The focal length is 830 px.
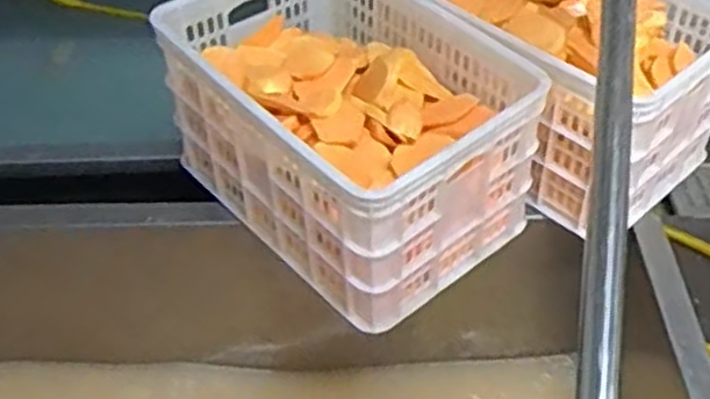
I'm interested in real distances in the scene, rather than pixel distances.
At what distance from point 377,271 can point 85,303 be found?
24.25 inches

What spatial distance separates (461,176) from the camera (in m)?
1.073

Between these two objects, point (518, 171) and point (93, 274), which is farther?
point (93, 274)

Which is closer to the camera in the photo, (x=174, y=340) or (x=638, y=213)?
(x=638, y=213)

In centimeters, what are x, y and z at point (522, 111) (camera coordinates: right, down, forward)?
(22.0, -11.6, 107.7)

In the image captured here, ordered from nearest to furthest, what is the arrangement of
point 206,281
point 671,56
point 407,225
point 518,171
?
point 407,225 → point 518,171 → point 671,56 → point 206,281

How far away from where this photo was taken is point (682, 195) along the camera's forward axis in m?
2.102

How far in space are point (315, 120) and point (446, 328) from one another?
0.523 metres

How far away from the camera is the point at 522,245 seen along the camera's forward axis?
1461mm

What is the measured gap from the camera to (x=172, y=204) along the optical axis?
1359mm

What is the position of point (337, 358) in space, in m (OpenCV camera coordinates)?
(-0.031, 0.295, 1.524)

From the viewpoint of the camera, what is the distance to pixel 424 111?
4.064ft

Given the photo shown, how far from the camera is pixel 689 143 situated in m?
1.283

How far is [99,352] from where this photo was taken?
5.002 ft

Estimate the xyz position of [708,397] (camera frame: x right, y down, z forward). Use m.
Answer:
(0.471, 0.264, 1.057)

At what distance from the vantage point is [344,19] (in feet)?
4.688

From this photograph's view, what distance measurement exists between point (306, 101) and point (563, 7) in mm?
461

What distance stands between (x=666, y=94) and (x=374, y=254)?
46.5cm

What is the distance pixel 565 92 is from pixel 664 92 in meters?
0.138

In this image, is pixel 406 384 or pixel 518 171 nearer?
pixel 518 171

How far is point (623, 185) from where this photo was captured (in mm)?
634

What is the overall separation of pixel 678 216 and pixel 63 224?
148.0cm

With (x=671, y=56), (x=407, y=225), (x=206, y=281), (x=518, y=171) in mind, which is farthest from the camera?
(x=206, y=281)
